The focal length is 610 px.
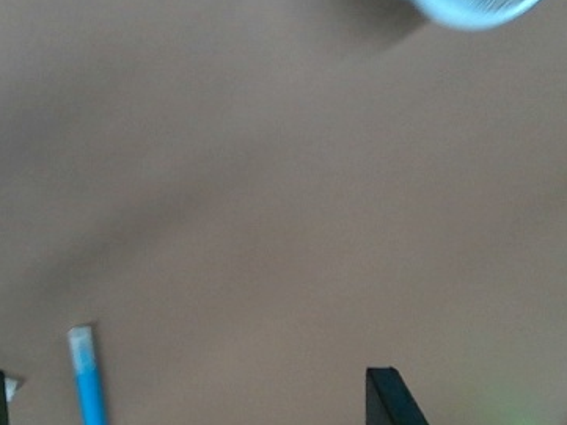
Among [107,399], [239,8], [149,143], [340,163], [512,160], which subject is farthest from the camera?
[107,399]

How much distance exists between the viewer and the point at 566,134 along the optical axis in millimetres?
456

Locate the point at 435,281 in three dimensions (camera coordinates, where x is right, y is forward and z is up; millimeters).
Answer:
(118, 496, -53)

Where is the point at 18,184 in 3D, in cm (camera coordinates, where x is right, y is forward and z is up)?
(-17.6, 38.9, 1.9)

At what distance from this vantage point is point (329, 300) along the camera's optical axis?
485mm

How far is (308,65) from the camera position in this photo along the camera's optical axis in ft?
1.284

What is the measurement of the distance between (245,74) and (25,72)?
0.452 ft

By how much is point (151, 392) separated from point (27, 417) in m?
0.101

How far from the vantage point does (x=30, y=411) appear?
479 mm

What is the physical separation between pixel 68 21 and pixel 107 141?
8.1cm

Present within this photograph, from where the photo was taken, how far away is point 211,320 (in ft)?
1.547

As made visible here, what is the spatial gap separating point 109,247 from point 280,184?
0.129 metres

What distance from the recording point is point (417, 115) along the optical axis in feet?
1.392

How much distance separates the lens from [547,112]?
444mm

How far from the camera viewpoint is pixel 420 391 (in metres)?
0.551

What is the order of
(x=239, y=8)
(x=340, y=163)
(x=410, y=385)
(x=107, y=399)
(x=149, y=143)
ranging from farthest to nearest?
(x=410, y=385) → (x=107, y=399) → (x=340, y=163) → (x=149, y=143) → (x=239, y=8)

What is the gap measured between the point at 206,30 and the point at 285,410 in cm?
32.7

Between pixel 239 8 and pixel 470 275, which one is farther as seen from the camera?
pixel 470 275

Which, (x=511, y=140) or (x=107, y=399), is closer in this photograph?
(x=511, y=140)

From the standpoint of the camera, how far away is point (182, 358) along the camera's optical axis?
1.586ft

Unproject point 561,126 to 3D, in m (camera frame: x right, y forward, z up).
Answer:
(0.199, 0.452, 0.063)

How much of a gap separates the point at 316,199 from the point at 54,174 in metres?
0.182

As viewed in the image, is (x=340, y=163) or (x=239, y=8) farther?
(x=340, y=163)
